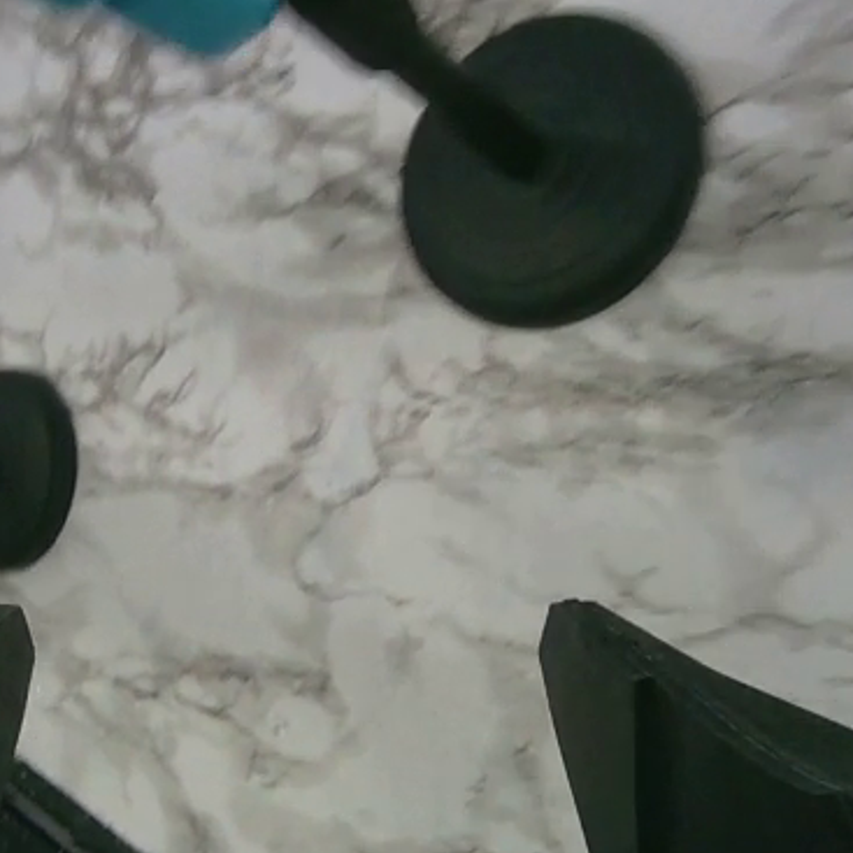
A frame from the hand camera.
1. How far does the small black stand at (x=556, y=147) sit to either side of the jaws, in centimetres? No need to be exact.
Right by 9 centimetres.
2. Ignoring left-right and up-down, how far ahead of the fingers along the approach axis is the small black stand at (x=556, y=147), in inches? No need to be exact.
8 inches.
